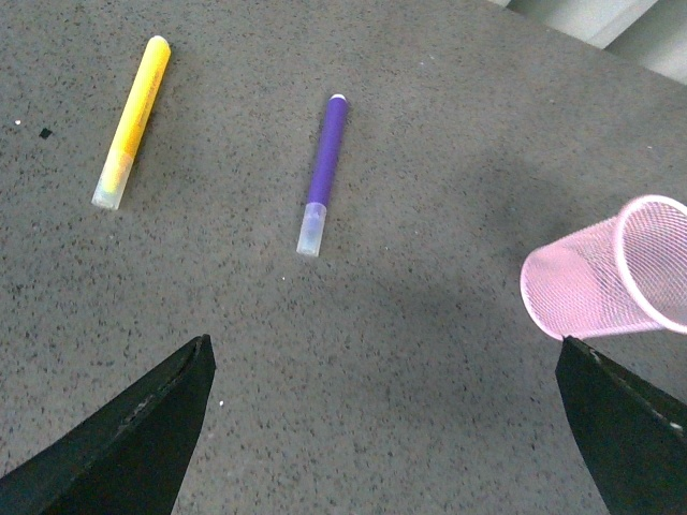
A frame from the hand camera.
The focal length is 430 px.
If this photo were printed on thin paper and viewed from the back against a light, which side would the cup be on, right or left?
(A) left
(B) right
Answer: A
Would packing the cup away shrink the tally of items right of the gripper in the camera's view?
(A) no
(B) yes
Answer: B
